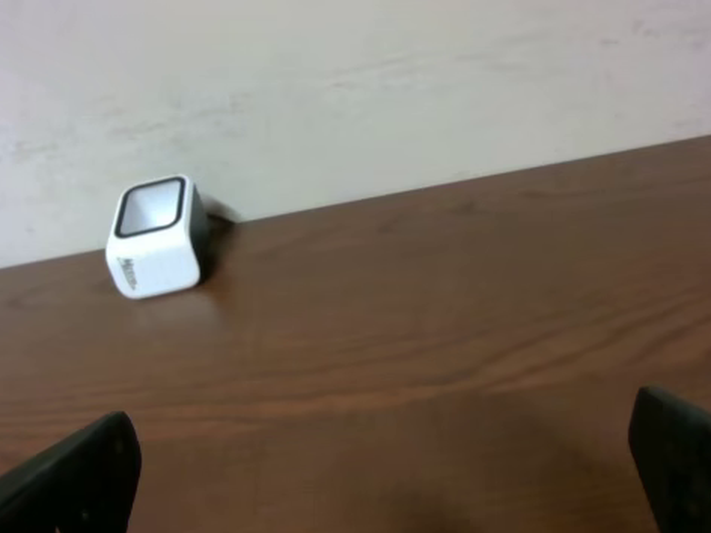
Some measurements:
How far does the spot at pixel (344, 280) lie from the point of view of this shot?
Answer: 17.9 inches
Tell me the distance from the viewpoint to the spot at pixel (175, 130).
Answer: 21.9 inches
Find the depth of the spot at pixel (535, 155).
Answer: 22.1 inches
Give the depth of the spot at pixel (342, 456) relative to the camera.
Answer: 11.5 inches
what depth is the spot at pixel (112, 146) at
Answer: 22.4 inches
How far into the scene is the spot at pixel (137, 327), counting from the camera?
Answer: 18.2 inches
Tell me the distance from the camera to the spot at pixel (476, 246).
Answer: 18.0 inches
